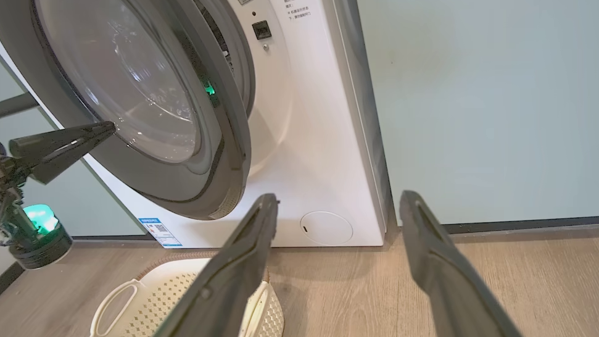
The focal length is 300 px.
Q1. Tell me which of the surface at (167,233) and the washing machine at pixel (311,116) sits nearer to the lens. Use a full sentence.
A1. Looking at the surface at (167,233) and the washing machine at pixel (311,116), what sits nearer the lens is the washing machine at pixel (311,116).

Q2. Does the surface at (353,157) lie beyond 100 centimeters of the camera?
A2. No

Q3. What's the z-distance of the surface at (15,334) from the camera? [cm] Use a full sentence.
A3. Along the camera's viewing axis, the surface at (15,334) is 86 centimeters out.

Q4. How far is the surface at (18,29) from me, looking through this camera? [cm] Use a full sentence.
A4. The surface at (18,29) appears at a camera distance of 49 centimeters.

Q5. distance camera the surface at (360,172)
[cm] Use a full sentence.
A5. From the viewpoint of this photo, the surface at (360,172) is 51 centimeters away.

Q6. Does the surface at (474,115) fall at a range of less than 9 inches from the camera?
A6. No

